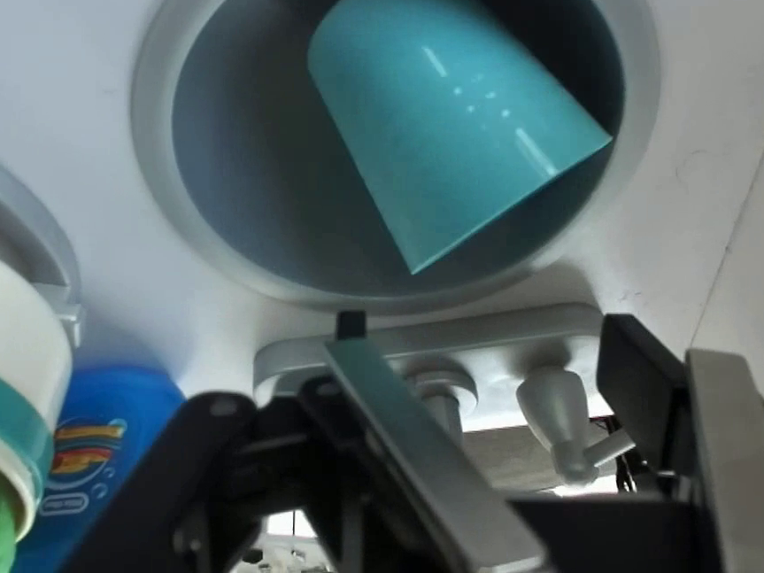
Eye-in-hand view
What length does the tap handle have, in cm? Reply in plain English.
close to 4.8cm
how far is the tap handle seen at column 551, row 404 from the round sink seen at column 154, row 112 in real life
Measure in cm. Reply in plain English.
I get 18.9cm.
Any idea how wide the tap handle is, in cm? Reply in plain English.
Around 2.3cm, I'd say.
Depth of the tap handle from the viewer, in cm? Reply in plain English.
Its depth is about 26.8cm.
